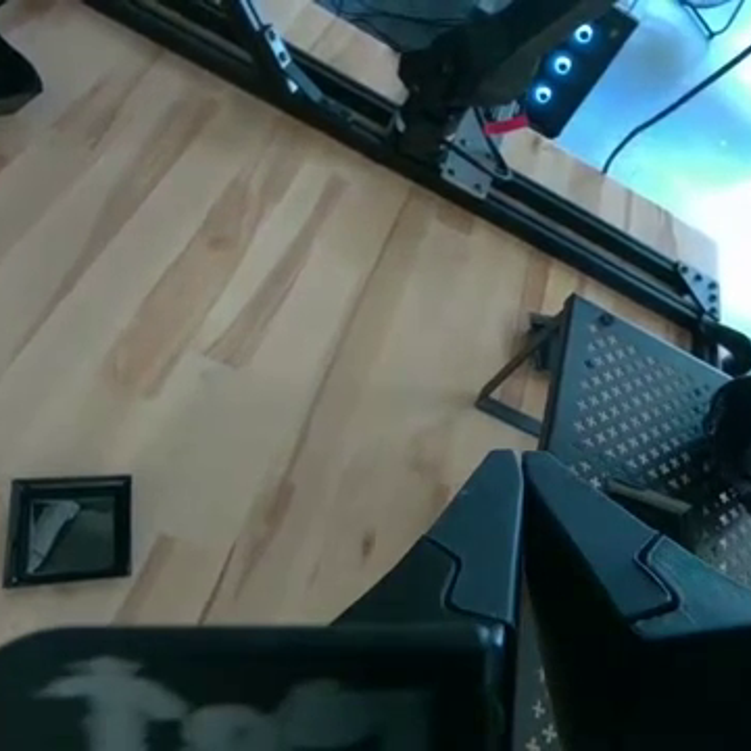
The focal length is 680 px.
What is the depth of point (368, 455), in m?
0.510
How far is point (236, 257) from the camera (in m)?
0.546
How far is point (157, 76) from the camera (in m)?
0.605
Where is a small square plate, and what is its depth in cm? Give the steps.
Location: (67, 541)
Edge pixels: (66, 478), (66, 580)
Apparent size = 580 − 478 = 102 px
Real size ≈ 5.9 cm
Depth = focal length × real size / apparent size = 680 × 5.9 / 102 = 39.3 cm
